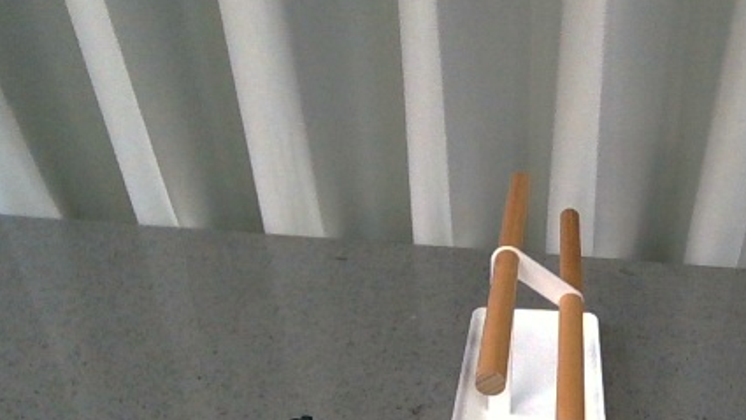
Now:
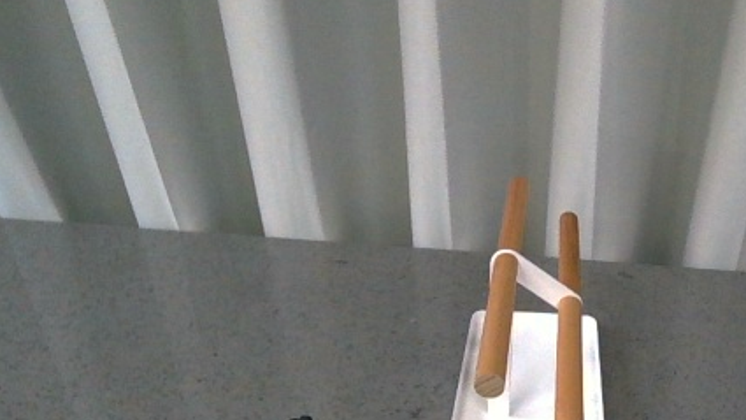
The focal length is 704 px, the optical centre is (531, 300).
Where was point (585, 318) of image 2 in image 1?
[586, 315]
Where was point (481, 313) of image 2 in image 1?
[482, 310]
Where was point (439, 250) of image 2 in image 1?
[440, 247]
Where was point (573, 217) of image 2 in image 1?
[574, 213]
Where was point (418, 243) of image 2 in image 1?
[419, 240]
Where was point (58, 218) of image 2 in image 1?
[57, 215]
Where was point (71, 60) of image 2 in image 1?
[70, 56]
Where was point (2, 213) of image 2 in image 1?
[1, 210]
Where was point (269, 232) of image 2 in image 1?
[269, 229]
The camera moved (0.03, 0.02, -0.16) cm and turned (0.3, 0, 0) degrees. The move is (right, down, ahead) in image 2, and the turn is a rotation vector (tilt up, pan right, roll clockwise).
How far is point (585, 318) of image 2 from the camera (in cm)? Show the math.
In image 1: (586, 315)
Lens distortion: small
Corrected for the turn = (586, 315) rotated by (-0.3, 0, 0) degrees = (586, 319)
Disparity in x = 586 − 585 = 1 px, too small to triangulate
Estimated depth ≈ 61.8 cm
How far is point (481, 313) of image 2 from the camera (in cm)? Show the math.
In image 1: (482, 310)
Lens distortion: small
Corrected for the turn = (482, 310) rotated by (-0.3, 0, 0) degrees = (482, 314)
Disparity in x = 482 − 481 = 1 px, too small to triangulate
Estimated depth ≈ 61.5 cm
